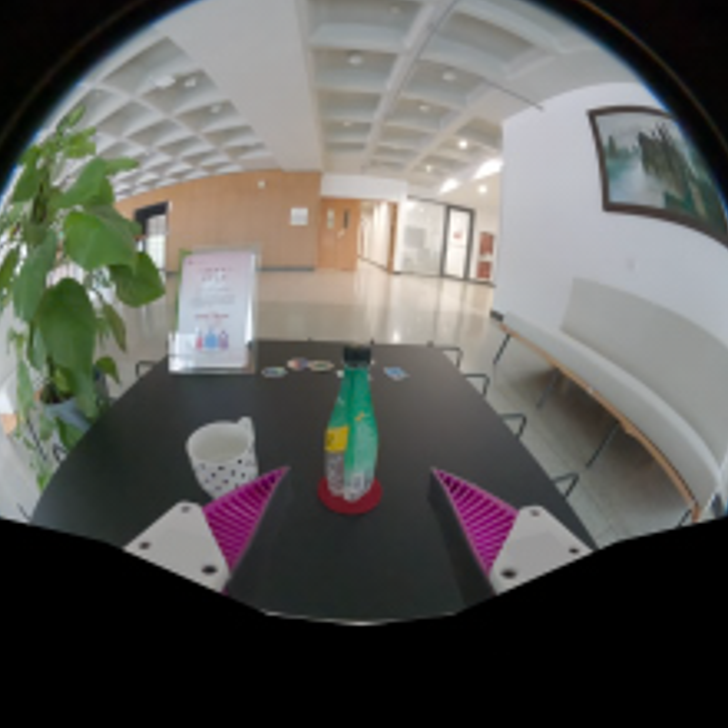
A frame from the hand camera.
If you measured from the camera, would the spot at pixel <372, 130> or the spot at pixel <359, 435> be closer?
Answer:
spot at pixel <359, 435>
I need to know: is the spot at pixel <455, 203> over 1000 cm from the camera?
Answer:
nope
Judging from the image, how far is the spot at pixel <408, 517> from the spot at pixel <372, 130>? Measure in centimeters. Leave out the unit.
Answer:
542
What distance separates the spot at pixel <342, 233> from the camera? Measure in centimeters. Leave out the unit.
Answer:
683
